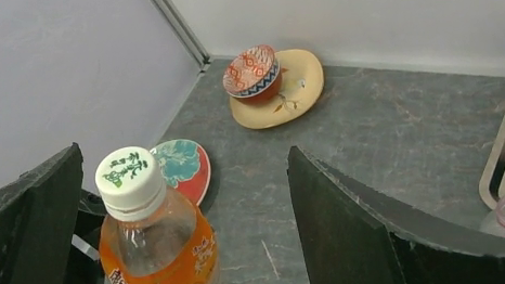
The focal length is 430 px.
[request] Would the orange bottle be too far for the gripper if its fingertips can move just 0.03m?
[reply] Yes.
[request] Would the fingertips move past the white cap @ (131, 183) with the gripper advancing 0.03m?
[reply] Yes.
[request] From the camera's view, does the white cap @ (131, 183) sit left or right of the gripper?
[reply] Left.
